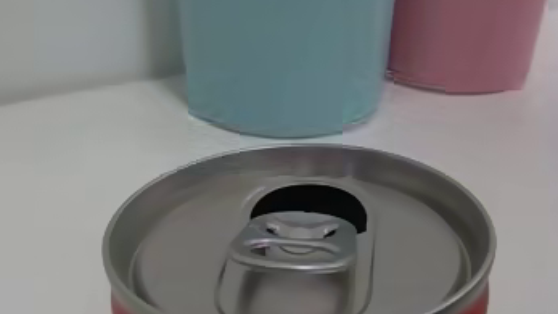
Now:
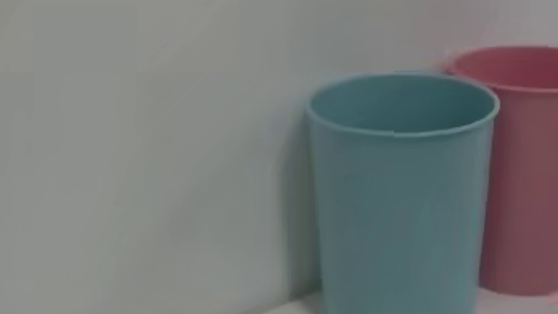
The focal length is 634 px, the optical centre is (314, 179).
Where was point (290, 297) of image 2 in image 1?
[148, 74]
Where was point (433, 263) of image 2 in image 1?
out of view
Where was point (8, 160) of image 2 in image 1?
out of view
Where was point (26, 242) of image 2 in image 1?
out of view
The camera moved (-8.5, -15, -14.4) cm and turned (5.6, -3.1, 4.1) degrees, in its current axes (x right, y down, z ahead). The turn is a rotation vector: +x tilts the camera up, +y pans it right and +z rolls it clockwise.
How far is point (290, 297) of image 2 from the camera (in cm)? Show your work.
In image 1: (148, 74)
Lens distortion: small
Corrected for the turn = (148, 74) rotated by (-5.6, 3.1, -4.1) degrees = (181, 148)
Parallax in y = 148 − 297 = -149 px
Pixels from centre = 148 − 179 = -31 px
Depth = (focal length × move down − pixels from centre × move ahead) / parallax = (634 × (-15) − (-31) × (-14.4)) / (-149) = (-9510 − 446.4) / (-149) = -9956.4 / (-149) = 66.8 cm
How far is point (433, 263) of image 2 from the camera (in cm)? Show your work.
In image 1: out of view, so can't triangulate
Depth by eye ≈ 54.0 cm
